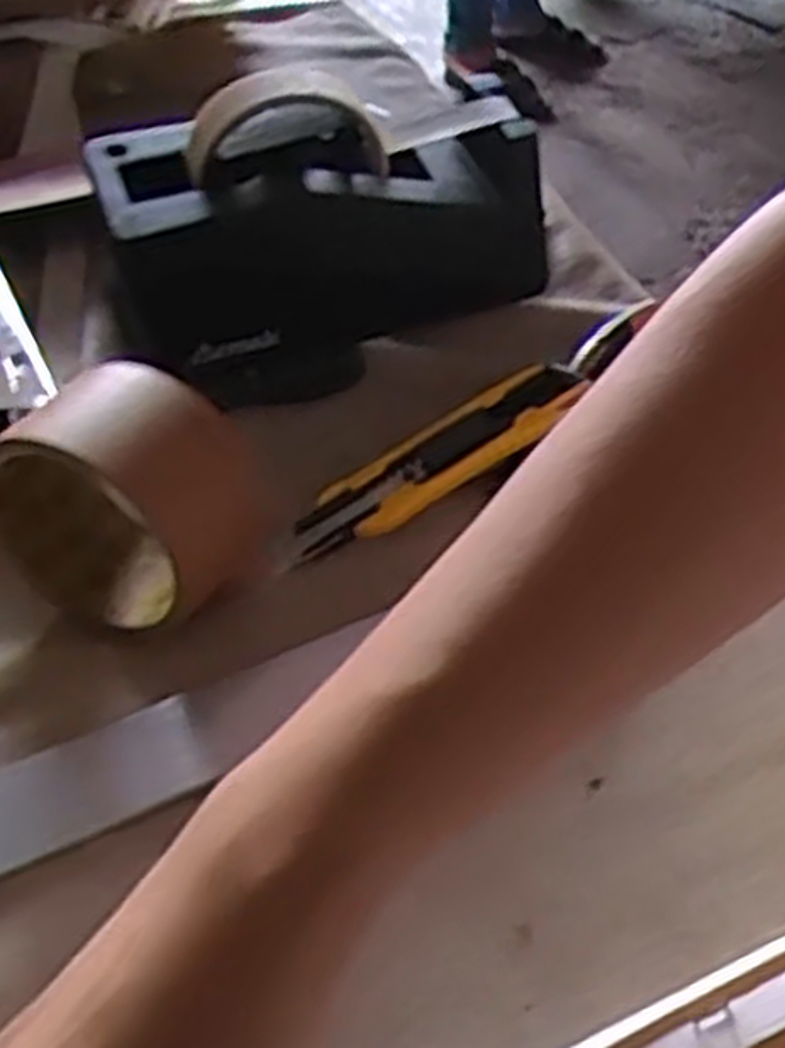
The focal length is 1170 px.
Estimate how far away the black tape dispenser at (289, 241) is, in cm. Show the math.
Edge pixels: (110, 238), (546, 238)
Physical size ≈ 20.1 cm
Size in pixels = 546 - 110 = 436 px
Distance from the camera = focal length * physical size / size in pixels = 1170 * 20.1 / 436 = 53.9 cm
